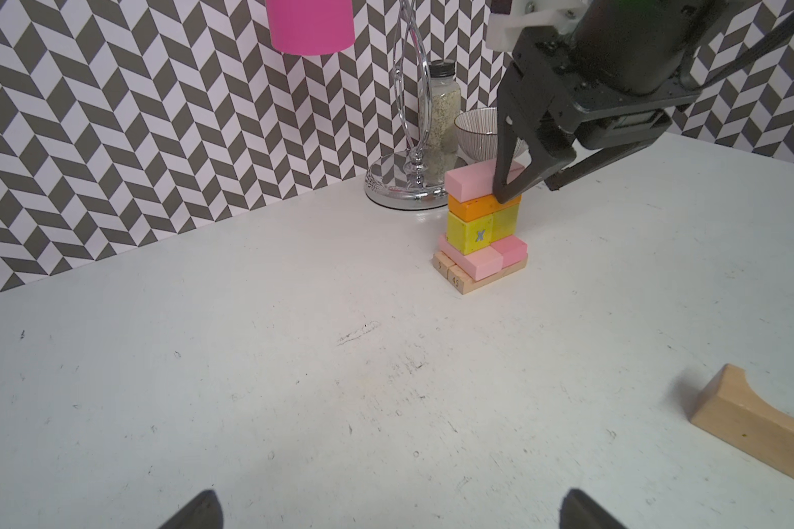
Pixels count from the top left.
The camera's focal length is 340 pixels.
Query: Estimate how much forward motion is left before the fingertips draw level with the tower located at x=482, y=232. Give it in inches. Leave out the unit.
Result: 9.5
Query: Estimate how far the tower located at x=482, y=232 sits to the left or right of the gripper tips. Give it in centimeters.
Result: 9.1 right
